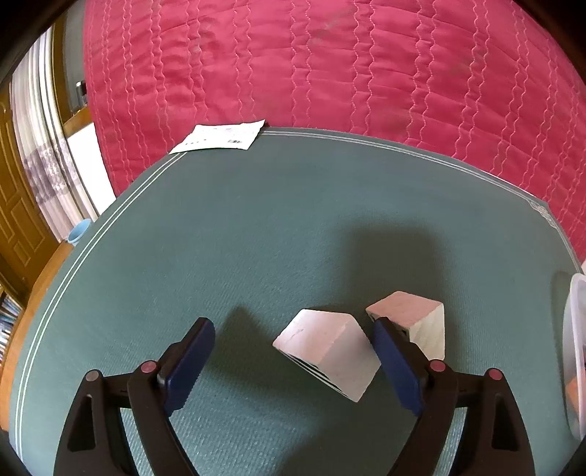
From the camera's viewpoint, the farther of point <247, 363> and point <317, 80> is point <317, 80>.
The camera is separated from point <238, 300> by 0.142 meters.
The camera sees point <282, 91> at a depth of 0.303 meters.
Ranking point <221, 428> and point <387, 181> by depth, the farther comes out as point <387, 181>.
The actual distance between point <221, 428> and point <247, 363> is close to 0.042 meters.
